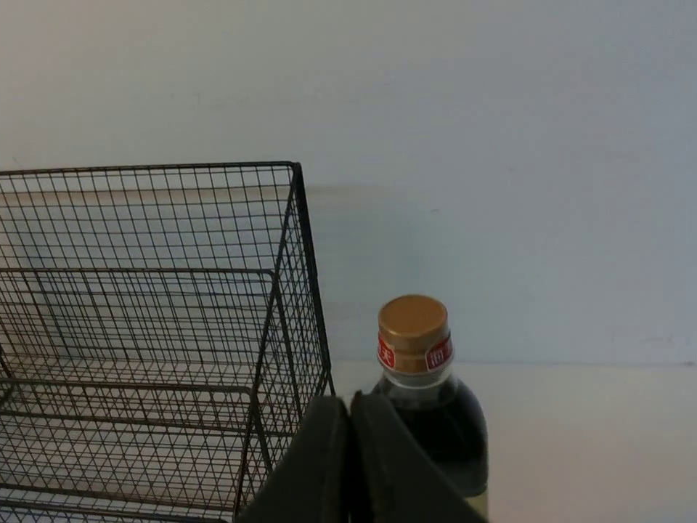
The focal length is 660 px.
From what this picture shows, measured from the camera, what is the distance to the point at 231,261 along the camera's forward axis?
2.096 feet

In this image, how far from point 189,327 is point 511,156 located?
0.364m

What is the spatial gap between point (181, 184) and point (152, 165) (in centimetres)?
5.4

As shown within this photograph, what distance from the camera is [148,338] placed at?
697mm

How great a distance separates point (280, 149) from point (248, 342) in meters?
0.216

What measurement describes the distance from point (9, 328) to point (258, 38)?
17.37 inches

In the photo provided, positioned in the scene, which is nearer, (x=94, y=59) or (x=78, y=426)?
(x=94, y=59)

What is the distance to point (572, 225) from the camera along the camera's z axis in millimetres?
565

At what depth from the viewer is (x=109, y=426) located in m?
0.628

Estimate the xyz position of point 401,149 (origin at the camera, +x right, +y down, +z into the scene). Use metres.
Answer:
(0.044, -0.094, 0.554)

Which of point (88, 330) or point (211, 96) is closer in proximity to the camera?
point (211, 96)

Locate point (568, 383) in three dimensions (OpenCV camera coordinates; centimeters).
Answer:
(20.2, 11.3, 61.2)

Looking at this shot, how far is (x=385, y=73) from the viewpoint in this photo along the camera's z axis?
0.523m

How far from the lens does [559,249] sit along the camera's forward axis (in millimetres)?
579

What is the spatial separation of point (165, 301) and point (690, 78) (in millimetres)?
502

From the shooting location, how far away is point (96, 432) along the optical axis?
62.2cm

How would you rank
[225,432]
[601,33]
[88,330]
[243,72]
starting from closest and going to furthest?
[601,33] < [243,72] < [225,432] < [88,330]

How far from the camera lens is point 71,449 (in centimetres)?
59.8

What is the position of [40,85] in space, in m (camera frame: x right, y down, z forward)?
(-0.269, -0.154, 0.574)

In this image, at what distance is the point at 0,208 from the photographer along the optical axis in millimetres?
649

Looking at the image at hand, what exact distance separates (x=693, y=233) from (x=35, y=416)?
2.023ft

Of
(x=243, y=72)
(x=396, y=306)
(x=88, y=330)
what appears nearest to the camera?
(x=396, y=306)
